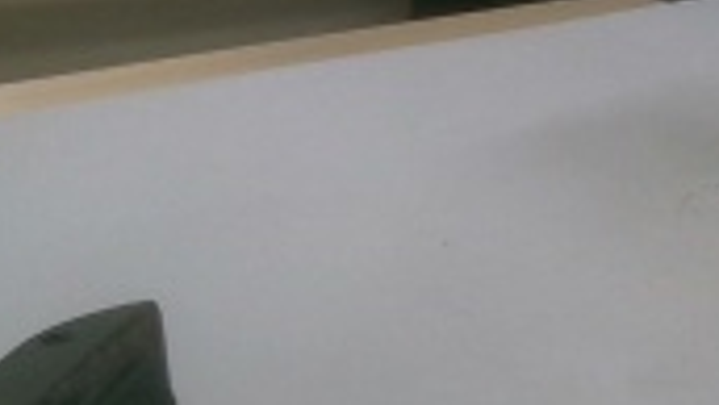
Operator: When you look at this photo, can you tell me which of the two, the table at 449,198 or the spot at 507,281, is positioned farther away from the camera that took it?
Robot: Probably the table at 449,198.
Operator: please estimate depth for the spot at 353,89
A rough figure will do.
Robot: The camera is 47 cm from the spot at 353,89.
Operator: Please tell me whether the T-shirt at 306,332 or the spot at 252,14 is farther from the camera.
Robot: No T-shirt in view, so I can't say.
